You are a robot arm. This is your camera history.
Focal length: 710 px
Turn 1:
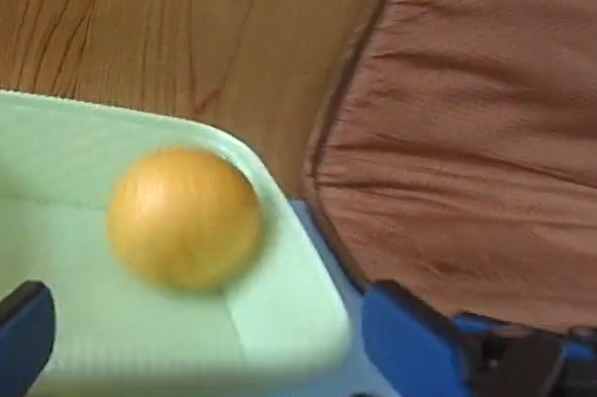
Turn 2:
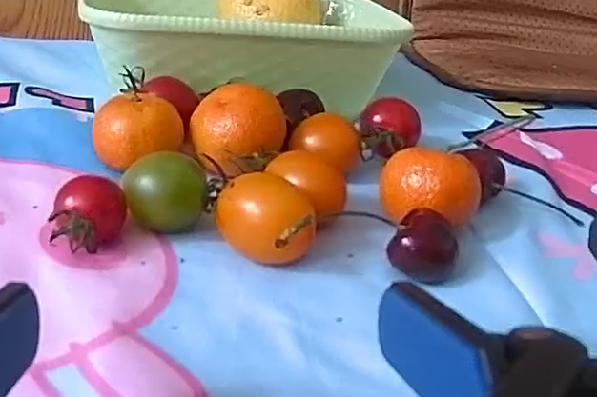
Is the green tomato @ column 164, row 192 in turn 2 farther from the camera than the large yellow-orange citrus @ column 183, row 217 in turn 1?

no

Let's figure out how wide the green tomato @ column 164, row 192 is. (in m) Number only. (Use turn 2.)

0.029

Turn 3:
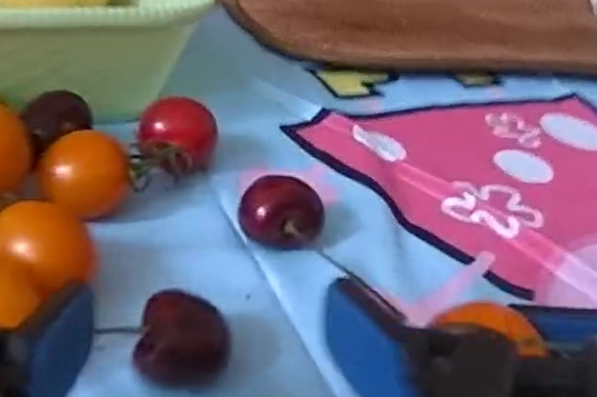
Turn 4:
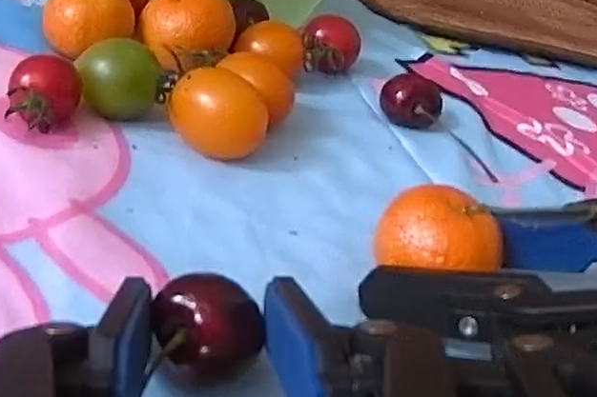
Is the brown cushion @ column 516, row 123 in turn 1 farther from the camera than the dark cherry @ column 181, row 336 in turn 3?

yes

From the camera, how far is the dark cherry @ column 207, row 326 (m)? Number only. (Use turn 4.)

0.145

